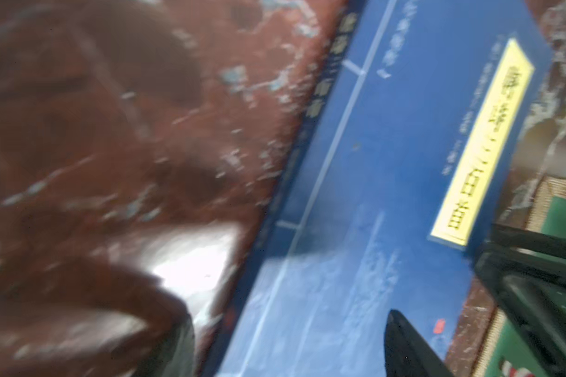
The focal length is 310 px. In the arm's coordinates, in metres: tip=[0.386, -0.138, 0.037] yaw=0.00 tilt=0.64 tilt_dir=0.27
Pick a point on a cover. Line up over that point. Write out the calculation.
Cover: pixel (374, 159)
Spot straight below the gripper: (273, 305)
Gap right in the image ≈ 0.041 m
Gap up in the image ≈ 0.039 m
Image right, in the arm's axes = (cos(yaw), sin(yaw)) = (cos(0.00), sin(0.00)) = (1.000, 0.000)
Image up, in the arm's axes = (-sin(yaw), cos(yaw)) = (0.000, 1.000)
Move = gap right × image right + gap up × image up = 0.041 × (1.000, 0.000) + 0.039 × (0.000, 1.000) = (0.041, 0.039) m
Target = tip + move = (0.386, -0.138) + (0.041, 0.039) = (0.427, -0.099) m
Length of the move = √(0.041² + 0.039²) = 0.057 m
Lined up before moving (within 0.02 m)? 0.057 ≥ 0.02, so no
